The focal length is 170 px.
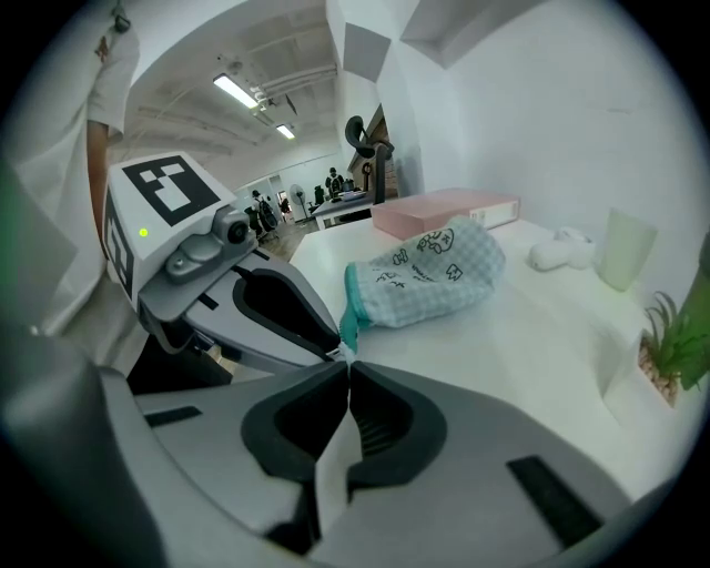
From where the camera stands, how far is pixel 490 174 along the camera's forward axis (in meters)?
0.438

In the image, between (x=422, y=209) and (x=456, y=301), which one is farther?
(x=422, y=209)

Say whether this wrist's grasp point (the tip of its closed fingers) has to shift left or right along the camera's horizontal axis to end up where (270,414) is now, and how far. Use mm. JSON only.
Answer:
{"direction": "left", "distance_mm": 22}

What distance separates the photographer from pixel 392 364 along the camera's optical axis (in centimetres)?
13.1

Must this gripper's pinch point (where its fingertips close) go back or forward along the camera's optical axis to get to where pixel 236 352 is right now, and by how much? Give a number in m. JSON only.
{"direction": "back", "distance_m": 0.020}

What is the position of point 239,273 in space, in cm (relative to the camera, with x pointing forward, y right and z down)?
(11.7, -9.2, -0.6)

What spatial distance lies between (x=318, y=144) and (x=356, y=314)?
5782 millimetres

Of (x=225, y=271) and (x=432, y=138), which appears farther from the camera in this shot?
(x=432, y=138)

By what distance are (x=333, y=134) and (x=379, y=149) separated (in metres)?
5.174

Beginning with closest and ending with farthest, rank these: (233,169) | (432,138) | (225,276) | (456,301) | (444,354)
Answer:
(225,276) → (444,354) → (456,301) → (432,138) → (233,169)

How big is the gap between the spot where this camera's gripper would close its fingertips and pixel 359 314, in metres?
0.061

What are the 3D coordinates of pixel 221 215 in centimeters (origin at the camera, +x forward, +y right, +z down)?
(9.7, -9.6, -4.7)

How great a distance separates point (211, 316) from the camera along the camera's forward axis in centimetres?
8.3

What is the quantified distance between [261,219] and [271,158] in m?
1.961

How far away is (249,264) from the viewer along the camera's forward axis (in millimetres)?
122

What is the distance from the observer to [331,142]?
4135 mm

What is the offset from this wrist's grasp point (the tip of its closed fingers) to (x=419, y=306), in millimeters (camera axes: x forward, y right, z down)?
(47, 69, -28)

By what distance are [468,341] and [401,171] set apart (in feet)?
3.155

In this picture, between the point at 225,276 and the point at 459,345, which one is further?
the point at 459,345

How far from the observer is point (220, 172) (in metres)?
3.739

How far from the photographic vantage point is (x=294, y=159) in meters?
4.199

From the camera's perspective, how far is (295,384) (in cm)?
6.7

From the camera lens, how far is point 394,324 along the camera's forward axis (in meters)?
0.158

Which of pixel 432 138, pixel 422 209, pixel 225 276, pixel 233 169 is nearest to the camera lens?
pixel 225 276

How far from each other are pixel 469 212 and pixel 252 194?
18.836 feet

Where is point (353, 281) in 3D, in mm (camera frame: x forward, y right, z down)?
(200, -2, 0)

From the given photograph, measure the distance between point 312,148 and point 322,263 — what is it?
18.347ft
